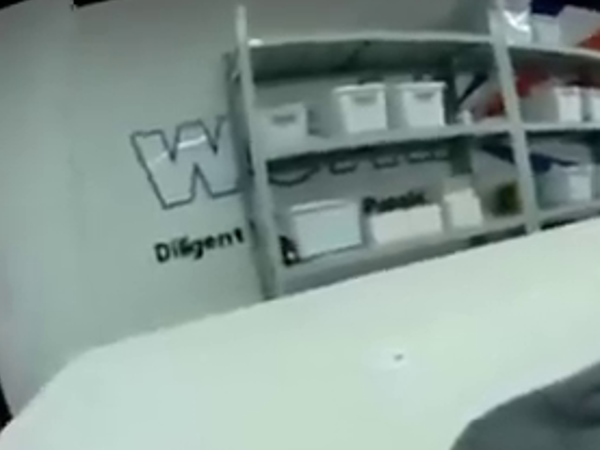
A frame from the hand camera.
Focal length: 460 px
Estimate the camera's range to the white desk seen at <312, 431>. 31.9 cm
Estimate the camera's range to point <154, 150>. 256.6 cm
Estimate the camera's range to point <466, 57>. 275.2 cm
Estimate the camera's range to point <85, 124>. 244.6 cm
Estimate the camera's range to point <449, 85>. 303.7 cm
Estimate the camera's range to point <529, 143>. 326.7 cm
